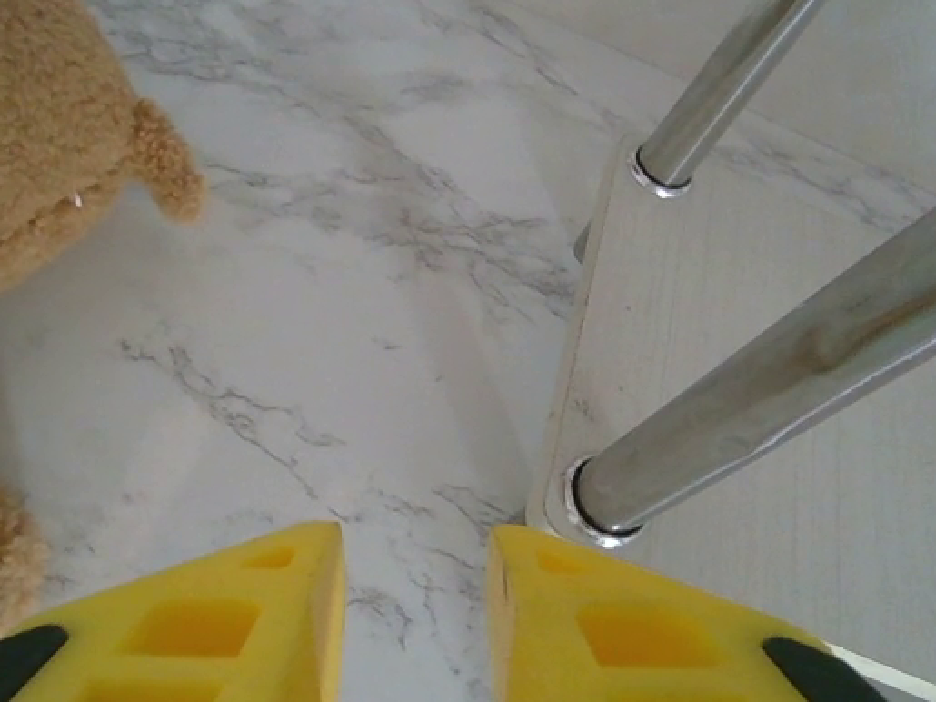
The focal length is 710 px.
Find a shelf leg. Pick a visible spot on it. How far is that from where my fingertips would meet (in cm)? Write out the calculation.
Where the fingertips would meet: at (419, 560), depth ≈ 9.5 cm
Shelf leg: at (742, 70), depth ≈ 26.0 cm
Forward = object depth - fingertip depth = 26.0 - 9.5 = 16.5 cm
Right of the fingertips ≈ 12.1 cm
Down from the fingertips ≈ -12.8 cm
Straight-line distance = √(forward² + right² + down²) = √(16.5² + 12.1² + (-12.8)²) = 24.1 cm
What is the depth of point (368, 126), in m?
0.378
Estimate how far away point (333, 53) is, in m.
0.399
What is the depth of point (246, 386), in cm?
29.1
